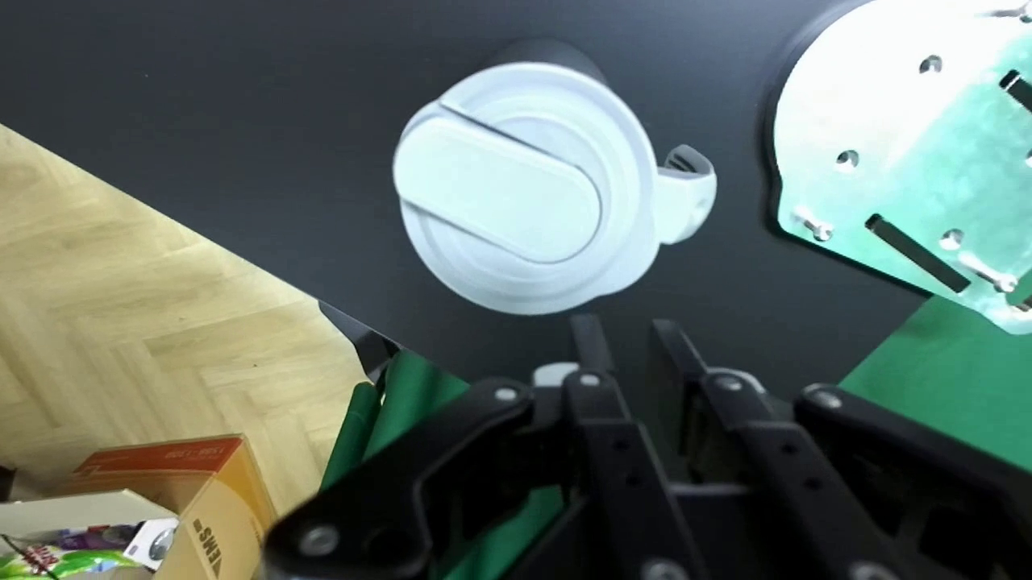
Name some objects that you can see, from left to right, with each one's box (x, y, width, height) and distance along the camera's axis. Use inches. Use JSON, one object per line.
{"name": "cardboard box", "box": [0, 436, 274, 144], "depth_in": 53.8}
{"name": "green fabric roll", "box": [320, 383, 60, 107], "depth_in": 30.2}
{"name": "white lidded mug", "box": [393, 39, 324, 276], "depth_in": 7.6}
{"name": "metal plate", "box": [772, 0, 260, 334], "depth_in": 15.5}
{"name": "green fabric roll", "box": [841, 298, 191, 172], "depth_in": 19.9}

